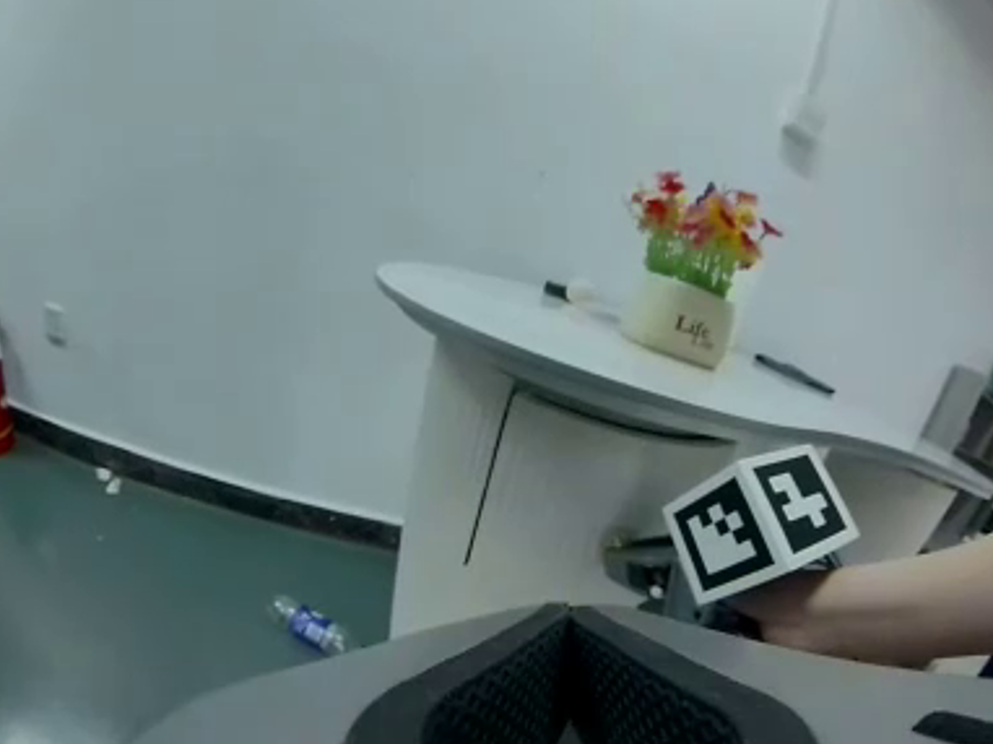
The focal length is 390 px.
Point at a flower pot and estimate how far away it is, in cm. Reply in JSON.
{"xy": [684, 321], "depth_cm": 38.7}
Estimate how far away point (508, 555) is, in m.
0.386
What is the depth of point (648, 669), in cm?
7.0
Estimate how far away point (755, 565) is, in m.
0.177
